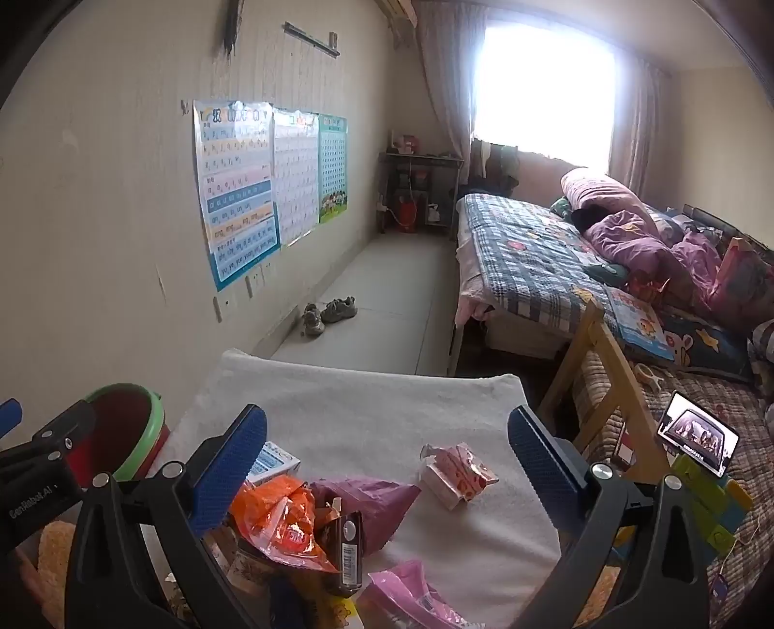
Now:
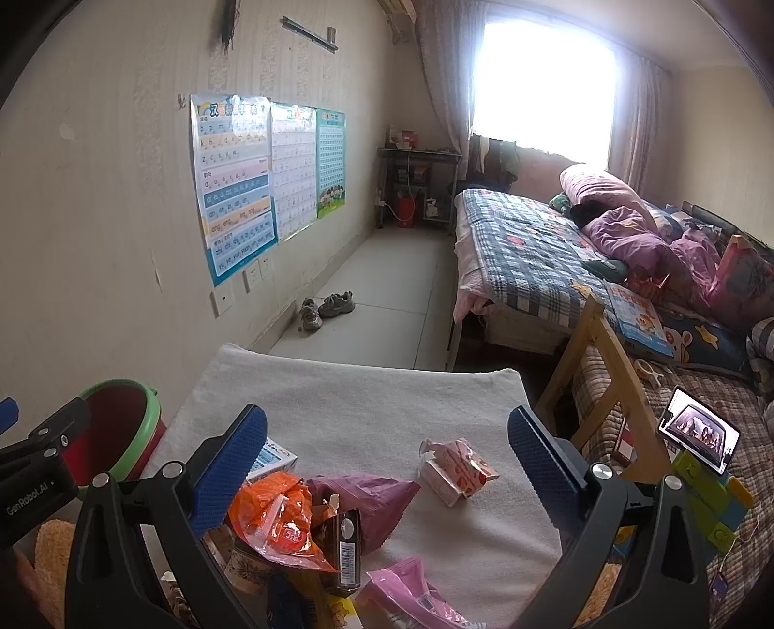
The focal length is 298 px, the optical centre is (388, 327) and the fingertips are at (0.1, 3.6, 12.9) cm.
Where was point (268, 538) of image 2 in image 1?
[272, 540]
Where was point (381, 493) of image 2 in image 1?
[382, 496]
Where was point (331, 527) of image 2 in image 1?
[333, 529]
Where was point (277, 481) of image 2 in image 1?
[281, 484]
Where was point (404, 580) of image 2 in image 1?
[404, 582]
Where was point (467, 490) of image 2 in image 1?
[467, 494]
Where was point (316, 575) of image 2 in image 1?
[319, 575]
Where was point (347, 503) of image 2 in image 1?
[349, 506]
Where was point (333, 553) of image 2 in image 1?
[336, 555]
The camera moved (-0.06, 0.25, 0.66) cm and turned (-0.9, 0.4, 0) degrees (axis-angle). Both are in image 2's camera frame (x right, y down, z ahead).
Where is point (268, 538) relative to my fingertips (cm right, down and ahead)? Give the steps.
Same point in image 1: (272, 540)
Lens distortion: too large to triangulate
Depth by eye ≈ 15.3 cm
Right of the camera ≈ -8.2 cm
Down from the camera ≈ 14.5 cm
Offset = (right, down, depth) - fingertips = (-8.2, 14.5, 15.3) - (0.1, 3.6, 12.9) = (-8.3, 10.9, 2.4) cm
Would the fingertips close on that exact spot? no
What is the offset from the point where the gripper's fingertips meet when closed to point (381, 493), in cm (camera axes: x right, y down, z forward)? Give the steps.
Same point in image 1: (382, 496)
Lens distortion: too large to triangulate
Depth by eye ≈ 21.0 cm
Right of the camera ≈ -0.5 cm
Down from the camera ≈ 13.2 cm
Offset = (right, down, depth) - fingertips = (-0.5, 13.2, 21.0) - (0.1, 3.6, 12.9) = (-0.6, 9.6, 8.1) cm
Would the fingertips close on that exact spot? no
